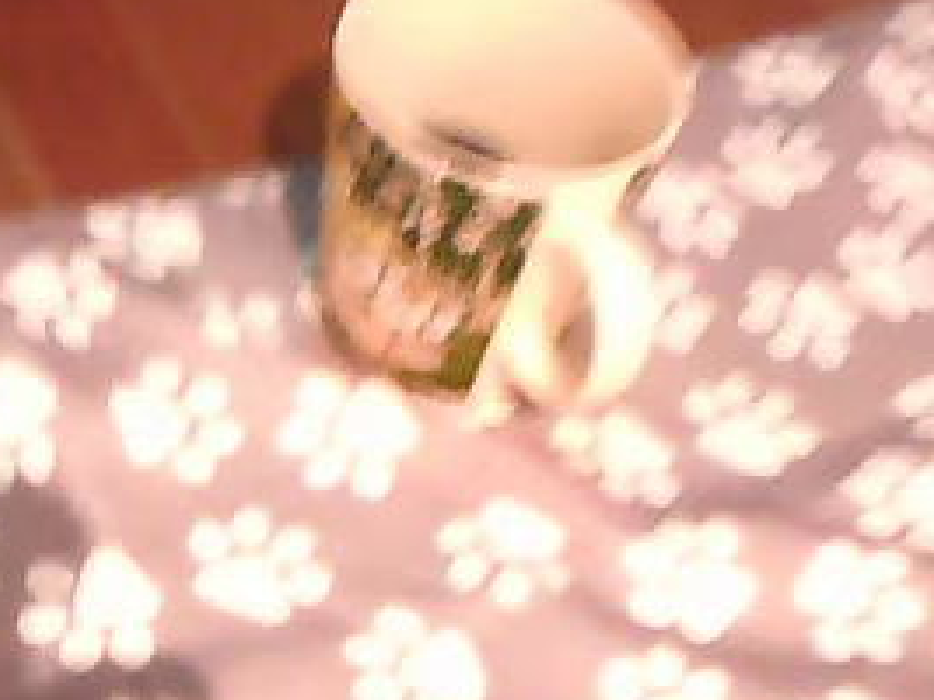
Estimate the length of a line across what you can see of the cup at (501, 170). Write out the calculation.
Actual span ≈ 7.1 cm
Endpoints: (328, 150), (630, 185)
Apparent span = √((630 - 328)² + (185 - 150)²) = 304 px
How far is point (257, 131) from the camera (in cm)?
46.1
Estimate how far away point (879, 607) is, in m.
0.39
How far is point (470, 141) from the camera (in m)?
0.42
